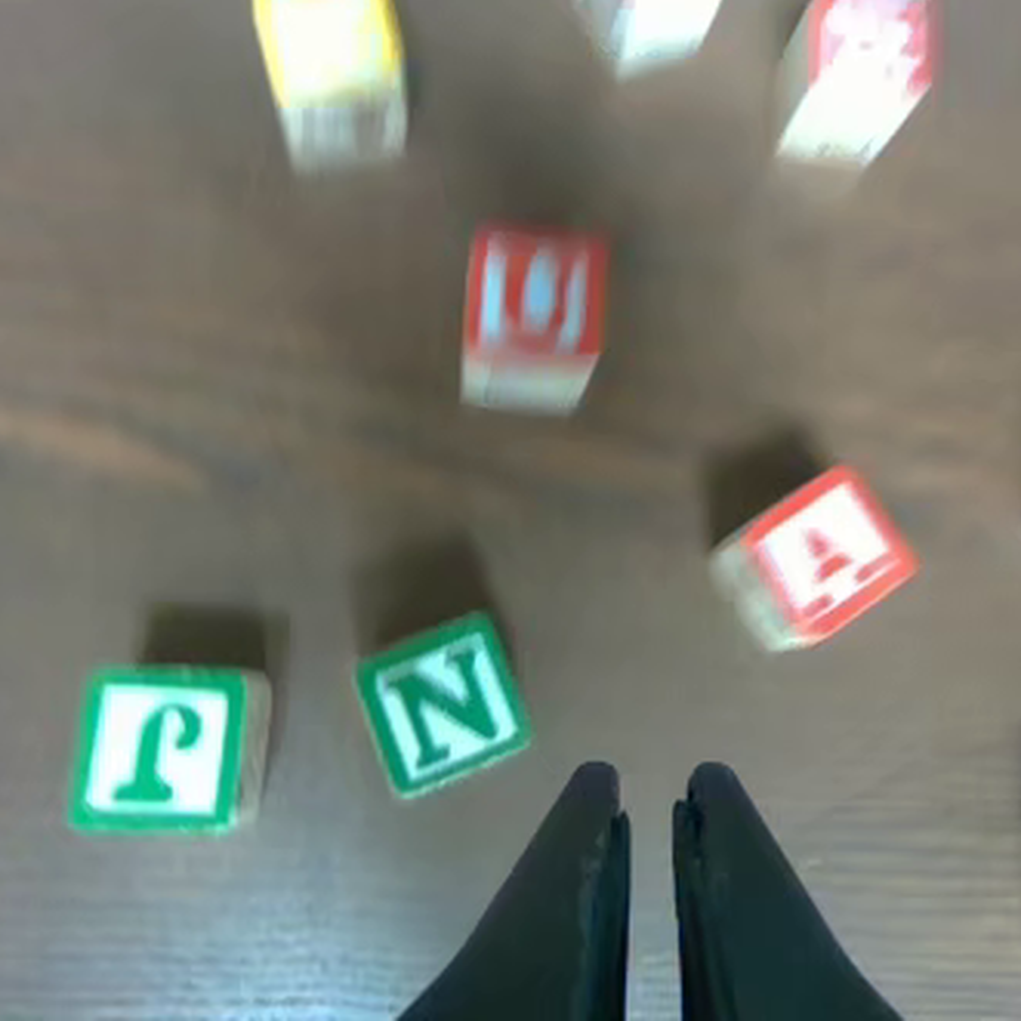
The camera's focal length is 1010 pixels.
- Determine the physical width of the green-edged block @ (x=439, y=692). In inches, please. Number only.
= 1.1
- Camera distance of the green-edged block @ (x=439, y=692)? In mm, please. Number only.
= 204
